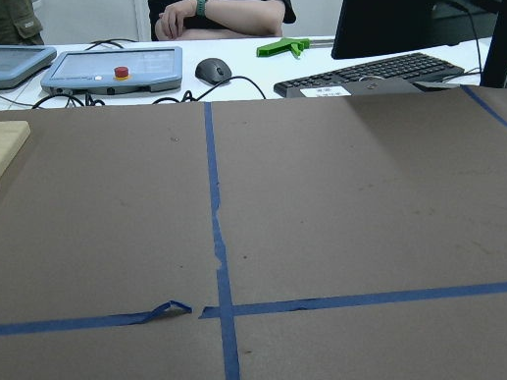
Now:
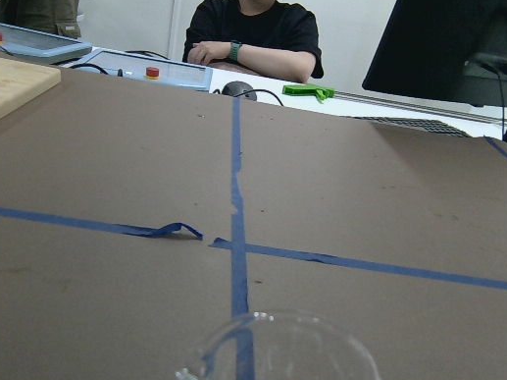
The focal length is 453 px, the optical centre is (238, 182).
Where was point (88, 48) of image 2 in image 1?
[53, 53]
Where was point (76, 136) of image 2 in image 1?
[57, 207]
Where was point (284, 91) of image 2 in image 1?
[259, 54]
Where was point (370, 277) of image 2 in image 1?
[352, 316]
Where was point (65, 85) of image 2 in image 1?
[36, 135]
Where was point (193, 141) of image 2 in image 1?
[170, 179]
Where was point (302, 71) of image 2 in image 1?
[273, 22]
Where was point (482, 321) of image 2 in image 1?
[459, 343]
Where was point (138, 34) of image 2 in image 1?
[102, 5]
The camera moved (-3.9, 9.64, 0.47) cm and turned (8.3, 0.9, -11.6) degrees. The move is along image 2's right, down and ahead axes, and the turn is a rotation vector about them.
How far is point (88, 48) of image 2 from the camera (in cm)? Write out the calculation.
Same point in image 1: (53, 53)
Lens distortion: small
With the camera's turn undone = (53, 53) rotated by (-8.3, -0.9, 11.6) degrees = (74, 87)
Disparity in y = 87 - 48 = 39 px
Pixels from centre = 87 - 182 = -95 px
Depth = (focal length * move down - pixels from centre * move ahead) / disparity = (453 * 9.64 - (-95) * 0.47) / 39 = (4366.92 - (-44.65)) / 39 = 4411.57 / 39 = 113.1 cm
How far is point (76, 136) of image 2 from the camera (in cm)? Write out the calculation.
Same point in image 1: (57, 207)
Lens distortion: small
With the camera's turn undone = (57, 207) rotated by (-8.3, -0.9, 11.6) degrees = (38, 235)
Disparity in y = 235 - 136 = 99 px
Pixels from centre = 235 - 182 = 53 px
Depth = (focal length * move down - pixels from centre * move ahead) / disparity = (453 * 9.64 - 53 * 0.47) / 99 = (4366.92 - 24.91) / 99 = 4342.01 / 99 = 43.9 cm
